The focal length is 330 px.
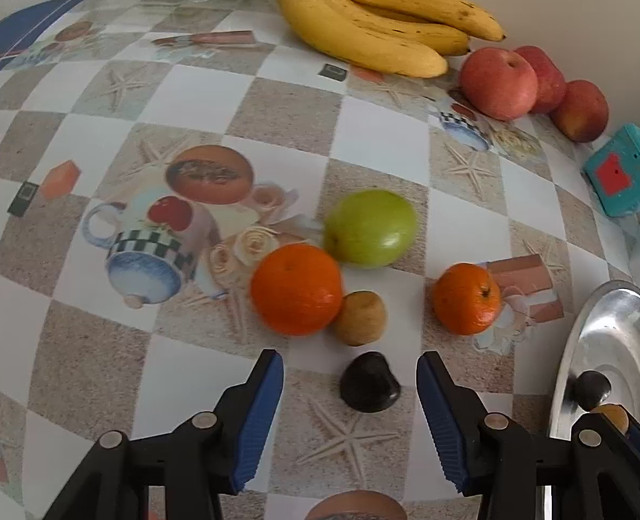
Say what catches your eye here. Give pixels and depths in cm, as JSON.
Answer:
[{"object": "green fruit", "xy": [371, 228], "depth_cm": 14.6}, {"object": "small brown fruit", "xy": [360, 318], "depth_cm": 14.0}, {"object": "small orange", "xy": [466, 299], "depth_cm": 14.6}, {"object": "dark plum", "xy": [369, 382], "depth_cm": 13.1}]

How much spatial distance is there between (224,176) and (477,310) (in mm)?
153

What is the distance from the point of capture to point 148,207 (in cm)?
16.3

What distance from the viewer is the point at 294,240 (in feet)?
0.564

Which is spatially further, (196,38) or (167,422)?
(196,38)

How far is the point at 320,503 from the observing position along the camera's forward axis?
122 mm

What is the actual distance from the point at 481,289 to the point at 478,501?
121mm

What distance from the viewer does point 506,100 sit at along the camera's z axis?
224 millimetres

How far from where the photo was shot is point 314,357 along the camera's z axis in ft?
0.494

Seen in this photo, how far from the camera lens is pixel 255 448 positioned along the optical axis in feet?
0.273

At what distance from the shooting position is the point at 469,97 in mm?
250

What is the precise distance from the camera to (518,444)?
6.0cm

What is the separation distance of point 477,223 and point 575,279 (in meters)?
0.102

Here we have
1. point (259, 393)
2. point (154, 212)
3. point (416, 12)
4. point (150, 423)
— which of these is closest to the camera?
point (259, 393)

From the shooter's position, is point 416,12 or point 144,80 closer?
point 144,80

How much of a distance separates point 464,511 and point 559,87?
38.4 cm

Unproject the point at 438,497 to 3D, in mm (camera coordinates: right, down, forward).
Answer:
(58, 123, 130)

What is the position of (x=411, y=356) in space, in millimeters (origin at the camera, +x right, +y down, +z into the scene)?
(46, 49, 159)
